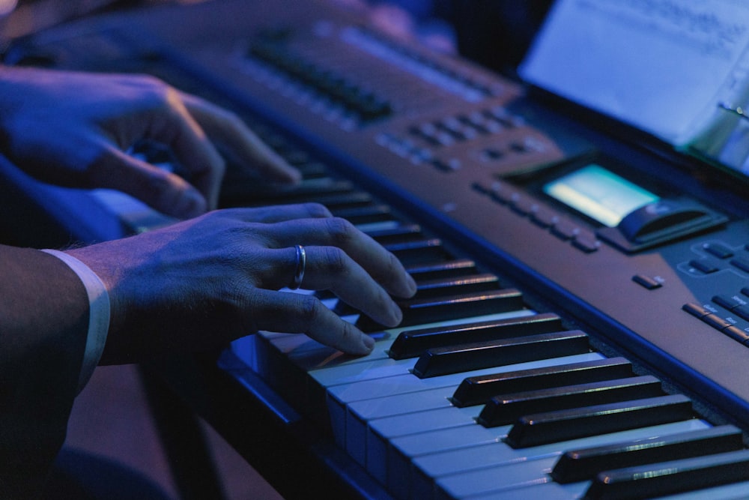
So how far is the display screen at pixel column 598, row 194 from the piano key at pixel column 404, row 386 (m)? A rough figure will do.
0.21

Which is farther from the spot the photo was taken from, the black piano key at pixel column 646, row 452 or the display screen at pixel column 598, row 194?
display screen

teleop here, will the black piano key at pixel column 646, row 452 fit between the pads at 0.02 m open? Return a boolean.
True

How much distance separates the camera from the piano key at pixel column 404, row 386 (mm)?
553

